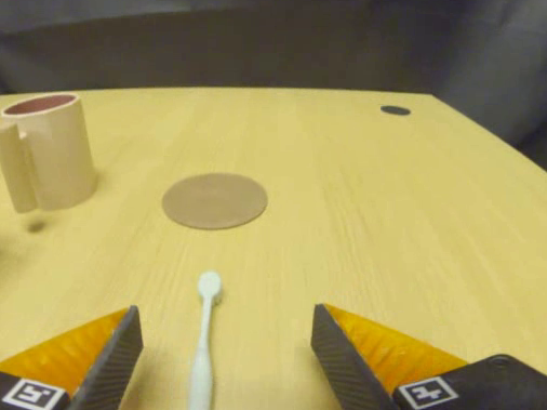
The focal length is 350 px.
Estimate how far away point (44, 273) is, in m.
0.20
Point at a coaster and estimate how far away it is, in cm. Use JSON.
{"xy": [215, 200], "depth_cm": 29.0}
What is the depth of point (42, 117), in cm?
24.5
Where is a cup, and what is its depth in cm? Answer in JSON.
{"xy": [49, 150], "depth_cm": 25.9}
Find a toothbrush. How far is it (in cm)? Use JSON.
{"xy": [201, 392], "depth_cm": 12.3}
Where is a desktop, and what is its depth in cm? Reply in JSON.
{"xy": [398, 212], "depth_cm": 26.0}
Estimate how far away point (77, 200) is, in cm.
28.9
